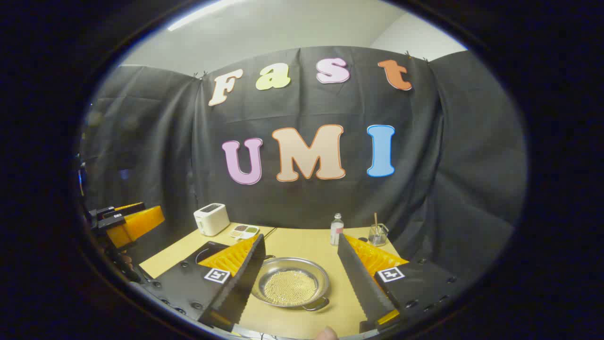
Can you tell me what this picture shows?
A fisheye view shows a gripper's jaws over a light wooden table with a metal pan of pale grain-like pieces, a clear bottle and a white box-shaped item, in front of a black curtain decorated with colourful letters.
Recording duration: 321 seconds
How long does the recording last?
The recording lasts 321 seconds.
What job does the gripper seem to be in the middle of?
It seems to be handling or reaching for a metal pan of pale, grain-like pieces.
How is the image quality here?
Slightly soft, with dark fisheye edges
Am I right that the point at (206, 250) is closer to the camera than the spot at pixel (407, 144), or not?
yes
